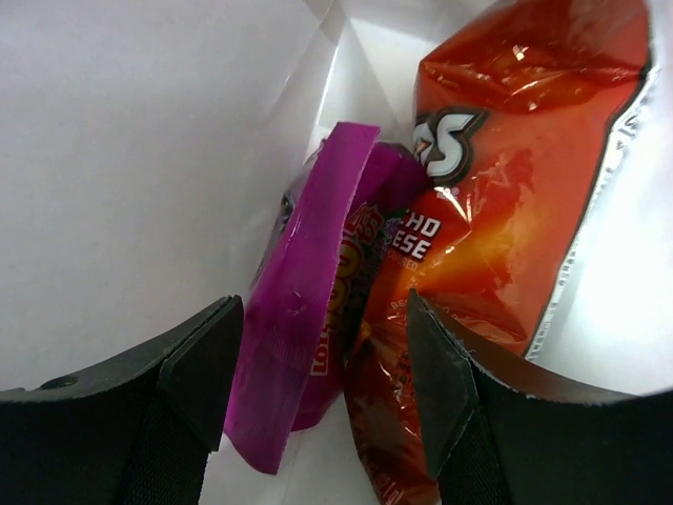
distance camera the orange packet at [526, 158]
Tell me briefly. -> 14.2 centimeters or so.
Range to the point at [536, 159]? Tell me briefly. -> It's 14.2 centimeters away.
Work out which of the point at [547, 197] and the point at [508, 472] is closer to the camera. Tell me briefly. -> That would be the point at [508, 472].
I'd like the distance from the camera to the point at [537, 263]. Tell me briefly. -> Looks like 14.6 centimeters.
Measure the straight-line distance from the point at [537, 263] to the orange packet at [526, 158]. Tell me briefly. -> That's roughly 3.7 centimeters.
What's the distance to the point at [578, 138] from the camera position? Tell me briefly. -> Somewhere near 14.1 centimeters.
